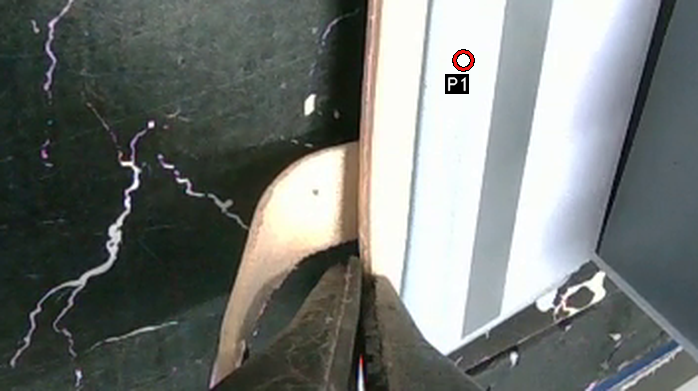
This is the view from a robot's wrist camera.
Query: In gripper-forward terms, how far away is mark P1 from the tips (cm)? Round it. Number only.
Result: 2
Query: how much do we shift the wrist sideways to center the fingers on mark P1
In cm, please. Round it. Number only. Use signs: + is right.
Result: 2
